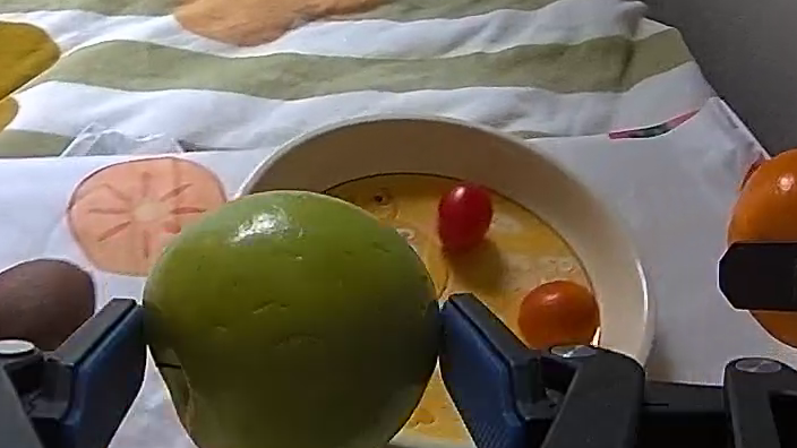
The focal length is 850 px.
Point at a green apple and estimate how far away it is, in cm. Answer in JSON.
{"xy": [292, 322], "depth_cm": 12.9}
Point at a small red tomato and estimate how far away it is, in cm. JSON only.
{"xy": [462, 221], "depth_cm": 40.8}
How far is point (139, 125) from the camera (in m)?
0.75
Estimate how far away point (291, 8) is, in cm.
93.0
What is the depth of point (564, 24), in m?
0.92
